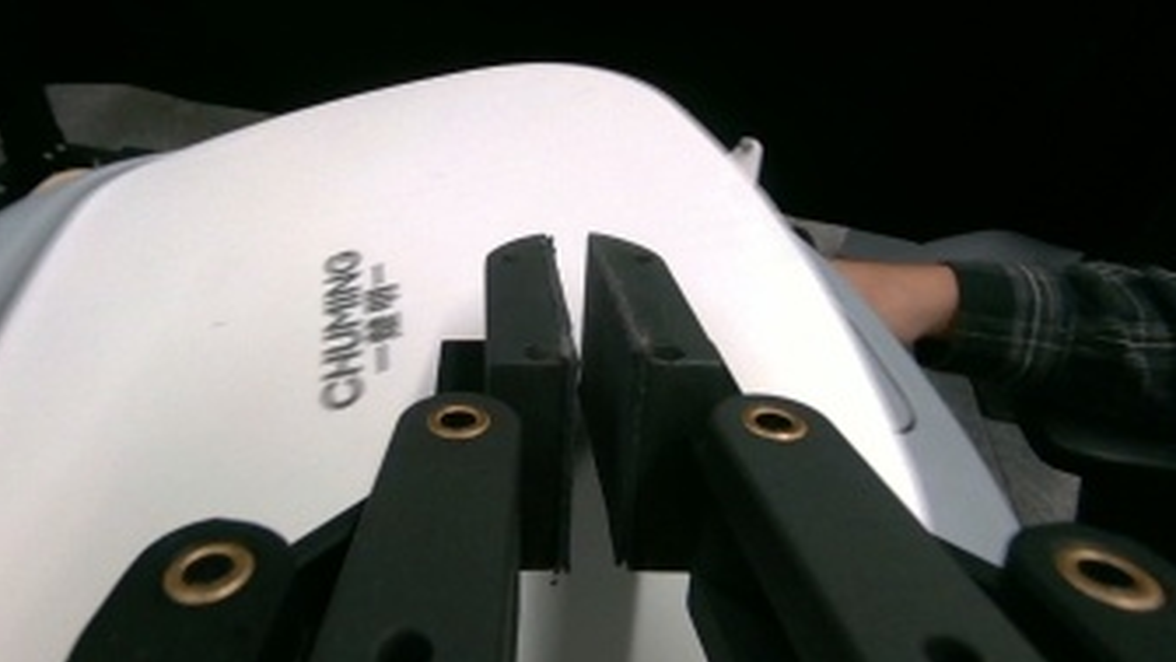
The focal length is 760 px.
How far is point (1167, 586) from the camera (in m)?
0.05
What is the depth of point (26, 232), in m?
0.17
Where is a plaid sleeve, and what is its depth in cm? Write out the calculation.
Pixel: (1111, 334)
Endpoints: (1078, 405), (1101, 264)
Span in the image = √((1101 − 1078)² + (405 − 264)²) = 143 px
Real span ≈ 8.2 cm
Depth = focal length × real span / span in the image = 760 × 8.2 / 143 = 43.6 cm
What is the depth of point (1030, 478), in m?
1.24
